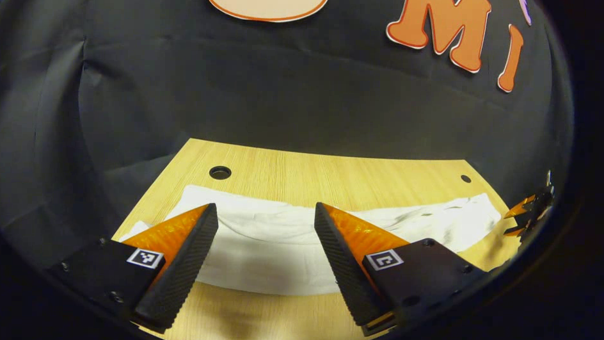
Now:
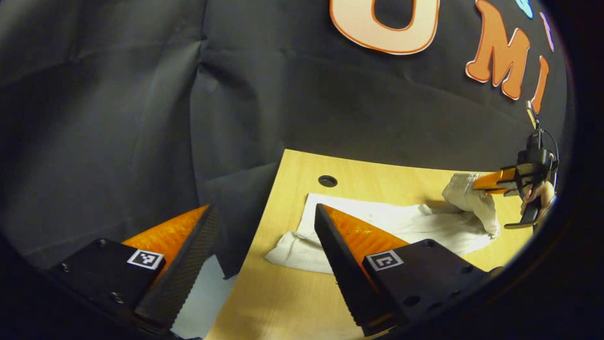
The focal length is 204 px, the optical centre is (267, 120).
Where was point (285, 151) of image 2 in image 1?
[189, 140]
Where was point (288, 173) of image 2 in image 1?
[180, 164]
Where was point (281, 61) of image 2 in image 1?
[159, 50]
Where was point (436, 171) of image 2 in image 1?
[369, 161]
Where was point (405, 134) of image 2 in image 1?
[312, 117]
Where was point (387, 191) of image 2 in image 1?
[291, 184]
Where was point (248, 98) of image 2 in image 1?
[136, 89]
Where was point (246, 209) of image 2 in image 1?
hidden
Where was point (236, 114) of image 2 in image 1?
[129, 105]
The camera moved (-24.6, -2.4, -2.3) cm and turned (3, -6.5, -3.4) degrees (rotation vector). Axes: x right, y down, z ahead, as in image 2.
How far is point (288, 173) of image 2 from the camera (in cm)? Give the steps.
Match in image 1: (180, 164)
Lens distortion: too large to triangulate
Depth ≈ 55.3 cm
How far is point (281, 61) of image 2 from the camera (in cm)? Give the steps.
Match in image 1: (159, 50)
Lens distortion: too large to triangulate
Depth ≈ 50.6 cm
